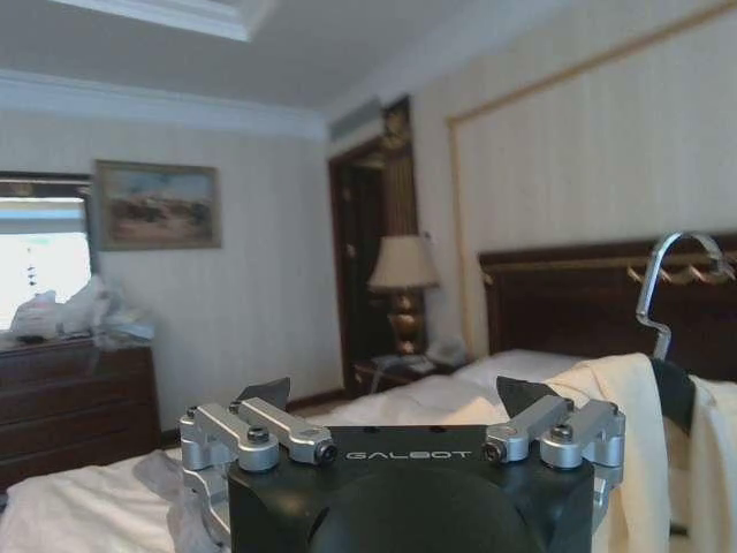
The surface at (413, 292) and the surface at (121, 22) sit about 210 cm from each other.
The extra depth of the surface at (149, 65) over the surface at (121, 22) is 48 cm.
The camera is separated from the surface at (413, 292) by 277 cm.
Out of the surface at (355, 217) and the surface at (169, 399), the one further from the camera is the surface at (355, 217).
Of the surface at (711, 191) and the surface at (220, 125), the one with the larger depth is the surface at (220, 125).
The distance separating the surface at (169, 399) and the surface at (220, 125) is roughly 203 cm.
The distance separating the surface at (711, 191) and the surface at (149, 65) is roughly 297 cm.
